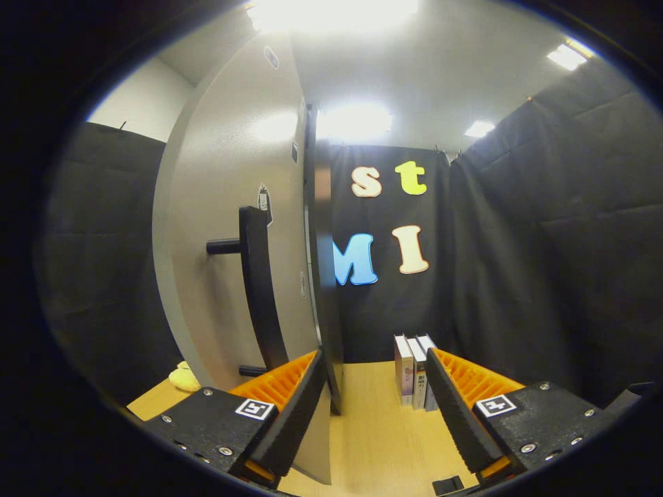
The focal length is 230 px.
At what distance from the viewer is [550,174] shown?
1.715ft

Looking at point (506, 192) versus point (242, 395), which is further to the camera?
point (506, 192)

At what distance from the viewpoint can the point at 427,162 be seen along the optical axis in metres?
1.379

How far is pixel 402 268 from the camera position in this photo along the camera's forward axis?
1231 mm

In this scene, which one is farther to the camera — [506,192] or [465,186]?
[465,186]

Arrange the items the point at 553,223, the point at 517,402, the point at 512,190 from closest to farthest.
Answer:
1. the point at 517,402
2. the point at 553,223
3. the point at 512,190

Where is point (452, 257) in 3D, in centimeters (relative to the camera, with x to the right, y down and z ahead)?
(70.6, 6.0, 119.9)

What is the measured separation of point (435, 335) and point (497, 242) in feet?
2.326

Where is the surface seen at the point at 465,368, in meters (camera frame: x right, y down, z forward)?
(0.074, 0.082, 0.097)

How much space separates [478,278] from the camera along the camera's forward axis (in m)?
0.973

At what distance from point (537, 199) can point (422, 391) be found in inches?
36.46

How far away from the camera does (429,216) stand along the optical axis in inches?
50.60

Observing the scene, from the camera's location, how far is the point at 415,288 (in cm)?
120.1

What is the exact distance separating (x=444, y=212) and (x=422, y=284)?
54.1 centimetres

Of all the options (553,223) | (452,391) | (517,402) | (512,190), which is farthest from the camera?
(512,190)

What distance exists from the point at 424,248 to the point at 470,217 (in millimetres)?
348

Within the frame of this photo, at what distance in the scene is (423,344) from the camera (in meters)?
0.525

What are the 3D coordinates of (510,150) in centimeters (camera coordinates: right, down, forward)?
(81.0, -56.5, 73.3)

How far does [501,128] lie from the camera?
0.751 metres

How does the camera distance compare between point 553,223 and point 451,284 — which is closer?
point 553,223

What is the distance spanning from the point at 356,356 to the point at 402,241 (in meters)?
0.812

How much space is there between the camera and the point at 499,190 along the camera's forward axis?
0.861 m

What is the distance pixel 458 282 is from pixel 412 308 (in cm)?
31.8
